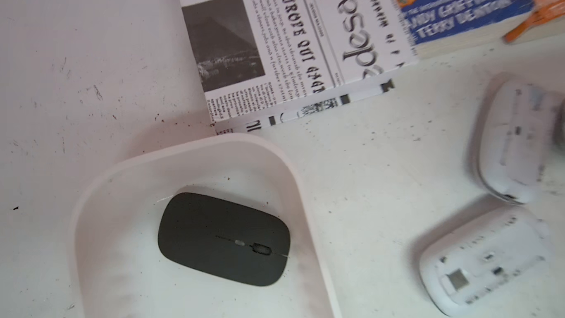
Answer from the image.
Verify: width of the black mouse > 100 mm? No.
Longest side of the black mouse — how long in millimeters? I'd say 108 mm.
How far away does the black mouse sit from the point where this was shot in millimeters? 226 mm or so.
